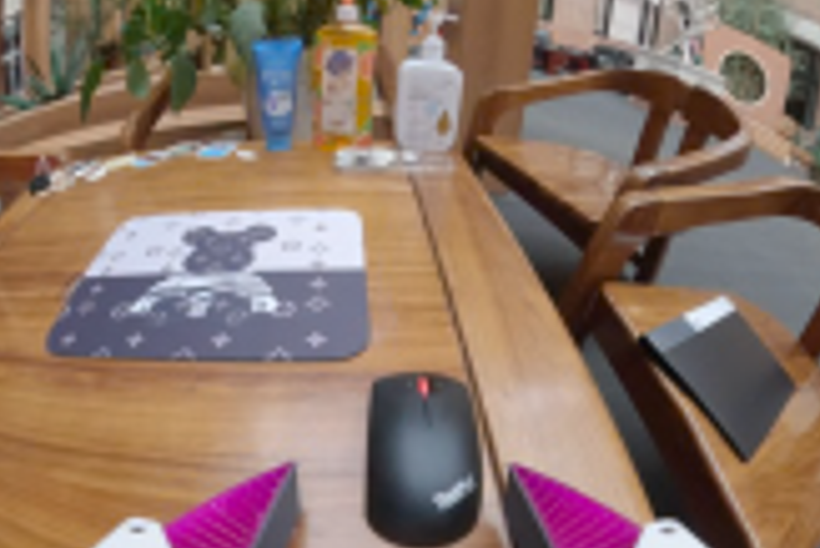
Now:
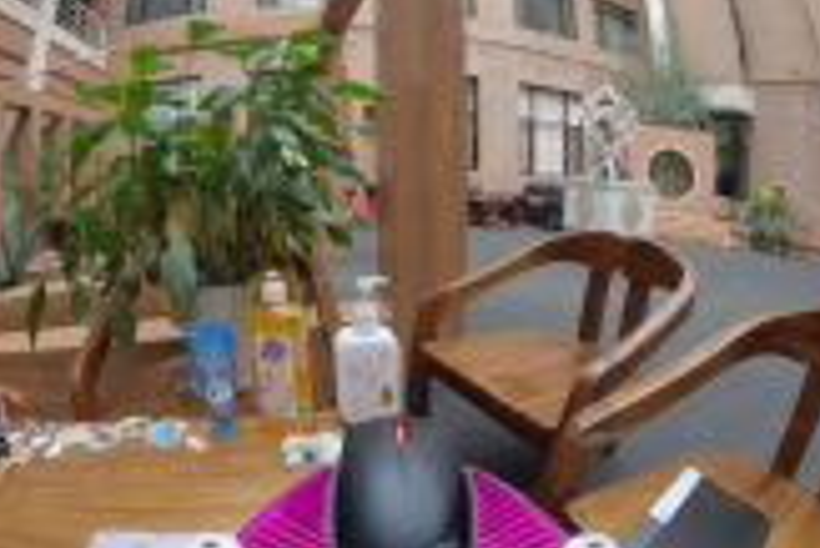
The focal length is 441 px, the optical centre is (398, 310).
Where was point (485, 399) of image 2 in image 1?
[534, 190]
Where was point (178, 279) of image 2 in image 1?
[245, 30]
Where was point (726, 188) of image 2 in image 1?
[795, 112]
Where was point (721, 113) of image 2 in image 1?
[801, 43]
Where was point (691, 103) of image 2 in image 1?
[773, 21]
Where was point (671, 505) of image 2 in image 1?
[704, 319]
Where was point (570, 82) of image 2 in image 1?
out of view
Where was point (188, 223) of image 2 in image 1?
out of view
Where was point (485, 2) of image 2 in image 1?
out of view
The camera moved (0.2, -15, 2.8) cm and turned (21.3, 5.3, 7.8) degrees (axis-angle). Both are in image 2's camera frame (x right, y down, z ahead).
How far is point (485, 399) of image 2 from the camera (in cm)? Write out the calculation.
Match in image 1: (534, 190)
Lens distortion: too large to triangulate
Depth ~ 103.8 cm
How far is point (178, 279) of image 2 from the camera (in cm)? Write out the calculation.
Match in image 1: (245, 30)
Lens distortion: too large to triangulate
Depth ~ 75.0 cm
